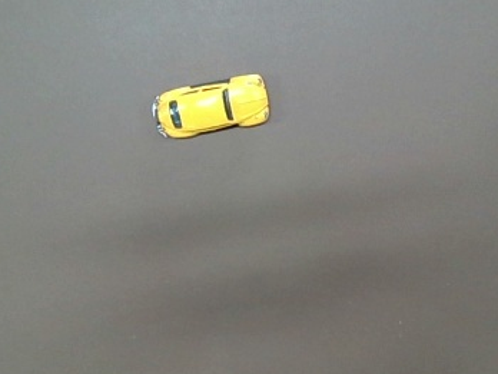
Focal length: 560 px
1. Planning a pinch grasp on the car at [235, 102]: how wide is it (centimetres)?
For the car at [235, 102], the width is 5 centimetres.
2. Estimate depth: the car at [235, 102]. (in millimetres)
From the viewpoint of this photo, the car at [235, 102] is 517 millimetres away.
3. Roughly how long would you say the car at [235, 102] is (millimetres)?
Measured end to end, the car at [235, 102] is approximately 111 millimetres.
